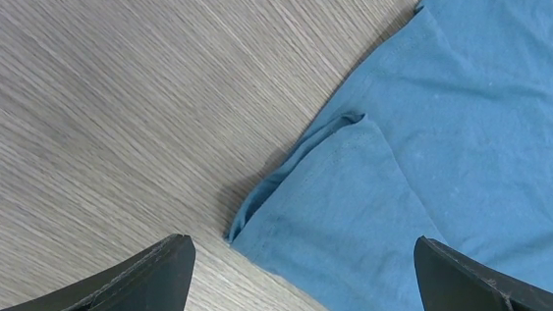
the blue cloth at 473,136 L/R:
right
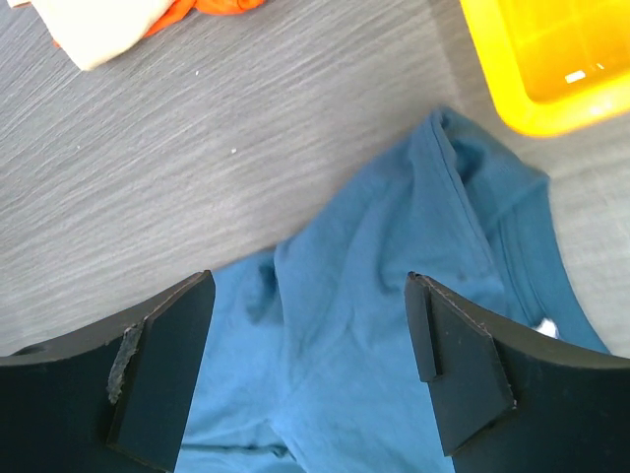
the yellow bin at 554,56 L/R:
right
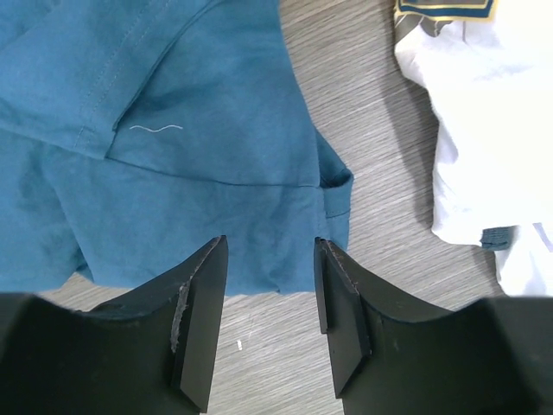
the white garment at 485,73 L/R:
right
